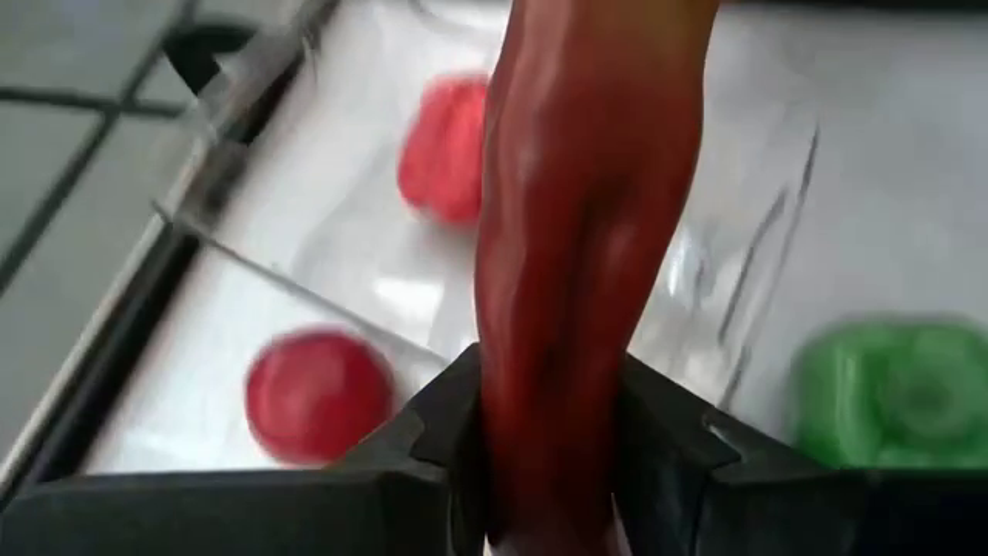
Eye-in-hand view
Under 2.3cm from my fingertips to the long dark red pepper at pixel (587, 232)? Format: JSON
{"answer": false}
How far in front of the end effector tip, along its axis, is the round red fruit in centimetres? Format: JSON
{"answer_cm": 9.2}
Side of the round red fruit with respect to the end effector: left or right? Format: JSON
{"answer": "left"}
